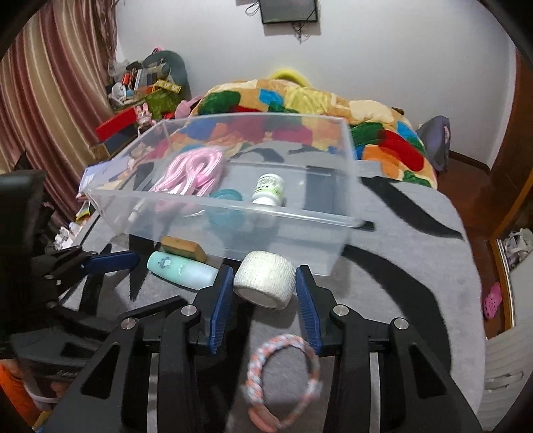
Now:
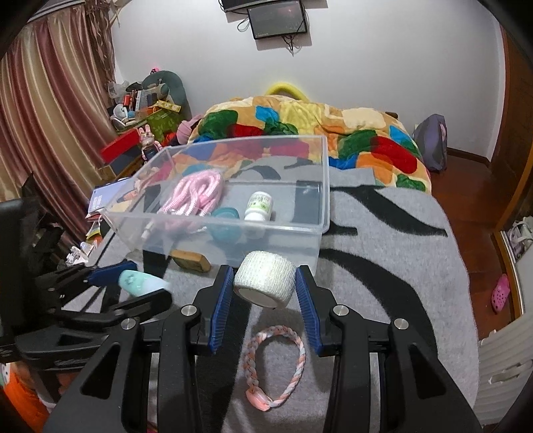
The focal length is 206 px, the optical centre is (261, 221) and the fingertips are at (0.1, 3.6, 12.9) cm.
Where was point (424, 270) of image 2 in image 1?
[443, 276]
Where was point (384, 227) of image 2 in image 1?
[402, 225]
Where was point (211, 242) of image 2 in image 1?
[209, 229]
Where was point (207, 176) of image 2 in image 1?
[206, 153]
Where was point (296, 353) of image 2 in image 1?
[307, 366]
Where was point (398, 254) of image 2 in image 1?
[417, 256]
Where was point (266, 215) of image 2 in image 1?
[277, 200]
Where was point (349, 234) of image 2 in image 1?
[366, 230]
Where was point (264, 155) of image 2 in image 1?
[265, 139]
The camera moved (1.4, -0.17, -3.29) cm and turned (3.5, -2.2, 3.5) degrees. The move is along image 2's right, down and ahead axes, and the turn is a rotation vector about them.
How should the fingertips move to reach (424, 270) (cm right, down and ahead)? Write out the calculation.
In image 1: (443, 276)
Lens distortion: too large to triangulate
Depth ≈ 15.4 cm
Right of the camera ≈ 16.4 cm
Down from the camera ≈ 5.0 cm
Offset = (right, down, depth) - fingertips = (16.4, 5.0, 15.4) - (0.1, 3.6, 12.9) = (16.3, 1.4, 2.5) cm
Between the fingers? no
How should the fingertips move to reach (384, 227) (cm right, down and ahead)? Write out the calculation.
In image 1: (402, 225)
Lens distortion: too large to triangulate
Depth ≈ 20.7 cm
Right of the camera ≈ 14.1 cm
Down from the camera ≈ 0.8 cm
Offset = (right, down, depth) - fingertips = (14.1, 0.8, 20.7) - (0.1, 3.6, 12.9) = (14.0, -2.8, 7.8) cm
Between the fingers? no
